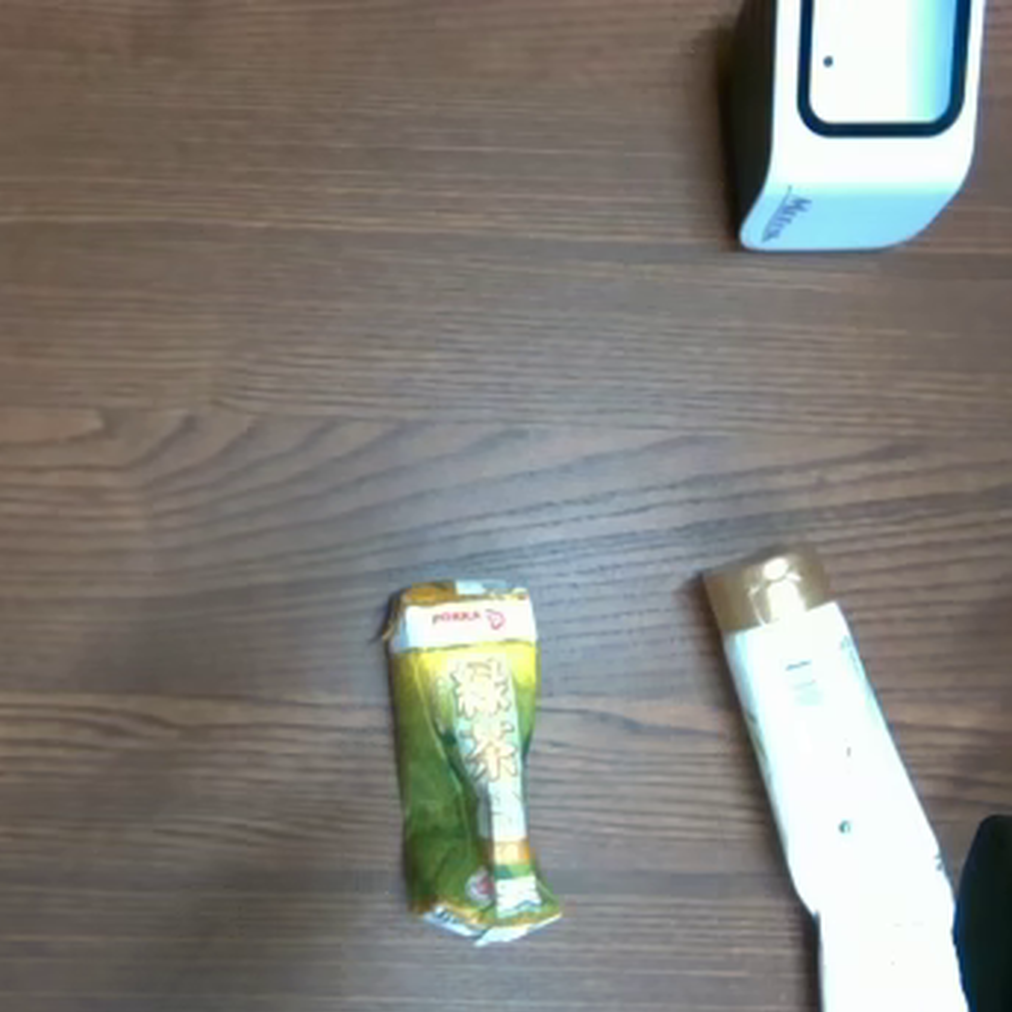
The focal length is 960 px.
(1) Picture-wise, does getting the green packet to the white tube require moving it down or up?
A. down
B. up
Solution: A.
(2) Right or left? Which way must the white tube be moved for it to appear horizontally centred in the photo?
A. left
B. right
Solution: A.
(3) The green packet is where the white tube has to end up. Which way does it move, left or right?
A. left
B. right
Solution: A.
